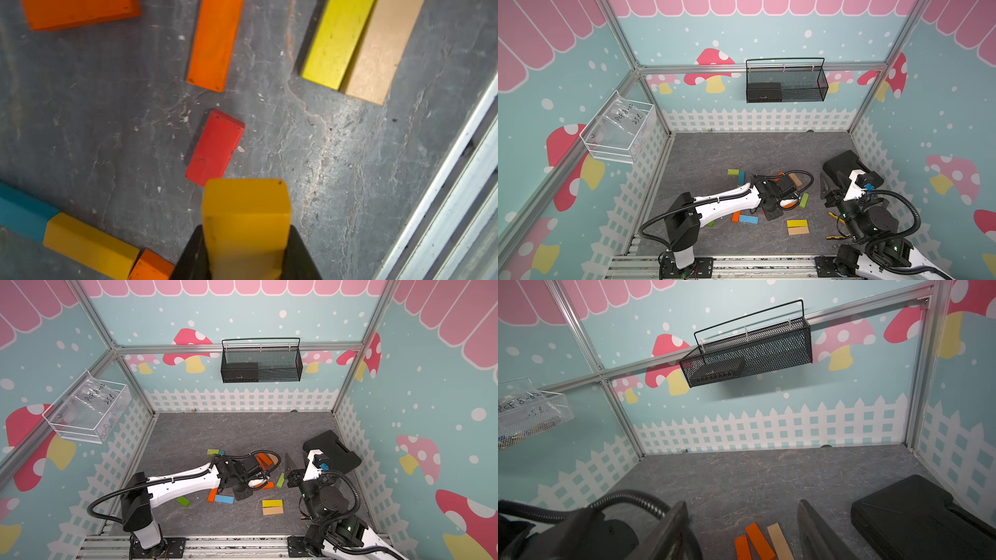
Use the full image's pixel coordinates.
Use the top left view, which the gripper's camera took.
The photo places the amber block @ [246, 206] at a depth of 0.072 m.
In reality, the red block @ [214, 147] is 0.029 m wide.
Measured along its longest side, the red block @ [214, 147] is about 0.061 m.
